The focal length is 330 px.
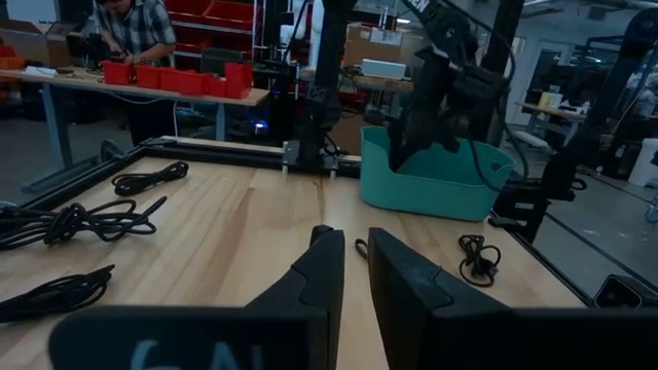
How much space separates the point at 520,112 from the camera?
4.72 m

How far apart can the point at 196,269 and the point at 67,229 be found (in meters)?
0.18

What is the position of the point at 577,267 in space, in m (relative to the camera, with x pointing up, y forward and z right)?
(-0.569, 2.386, 1.781)

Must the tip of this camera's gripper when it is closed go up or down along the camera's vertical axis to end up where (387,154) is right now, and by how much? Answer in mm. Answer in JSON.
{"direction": "up", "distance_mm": 79}

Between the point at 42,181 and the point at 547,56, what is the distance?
598.8cm

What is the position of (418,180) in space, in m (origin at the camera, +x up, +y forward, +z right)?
(0.016, 0.596, 0.157)

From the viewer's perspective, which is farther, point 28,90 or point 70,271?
point 28,90

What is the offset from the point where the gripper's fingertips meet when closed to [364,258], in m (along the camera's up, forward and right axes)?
(-0.080, 0.368, 0.037)

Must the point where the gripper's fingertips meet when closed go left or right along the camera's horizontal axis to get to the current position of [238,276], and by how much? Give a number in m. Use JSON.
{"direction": "left", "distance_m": 0.124}

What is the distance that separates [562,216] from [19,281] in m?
4.00

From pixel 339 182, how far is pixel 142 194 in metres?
0.39

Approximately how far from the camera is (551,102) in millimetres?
4374

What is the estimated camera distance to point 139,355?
35mm

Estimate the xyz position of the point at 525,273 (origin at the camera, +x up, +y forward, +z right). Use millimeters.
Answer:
(-126, 490, 289)

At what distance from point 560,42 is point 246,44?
4.31 m

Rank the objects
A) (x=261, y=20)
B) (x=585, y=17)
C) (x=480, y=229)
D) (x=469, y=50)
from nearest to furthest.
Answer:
(x=469, y=50) < (x=480, y=229) < (x=261, y=20) < (x=585, y=17)

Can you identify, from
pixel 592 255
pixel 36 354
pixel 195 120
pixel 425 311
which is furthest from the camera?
pixel 195 120

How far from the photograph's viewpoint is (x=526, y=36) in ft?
15.31

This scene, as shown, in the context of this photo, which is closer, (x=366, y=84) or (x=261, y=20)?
(x=366, y=84)

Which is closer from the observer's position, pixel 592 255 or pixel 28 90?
pixel 592 255

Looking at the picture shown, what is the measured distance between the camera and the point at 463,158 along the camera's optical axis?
28.48 inches

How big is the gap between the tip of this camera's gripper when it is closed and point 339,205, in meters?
0.53

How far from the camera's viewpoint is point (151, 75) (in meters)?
2.37

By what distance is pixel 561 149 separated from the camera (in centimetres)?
81.1

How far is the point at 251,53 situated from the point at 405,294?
4122mm

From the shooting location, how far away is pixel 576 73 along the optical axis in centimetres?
455.9

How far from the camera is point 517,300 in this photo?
426 mm
